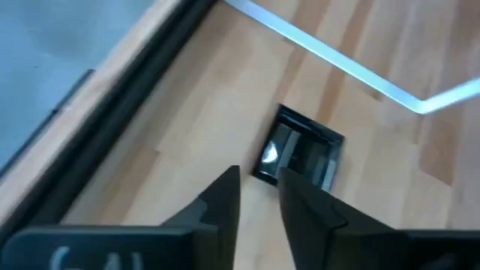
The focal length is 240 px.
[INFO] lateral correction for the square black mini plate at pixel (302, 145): Right.
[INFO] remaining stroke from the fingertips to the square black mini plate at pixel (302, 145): 7.8 centimetres.
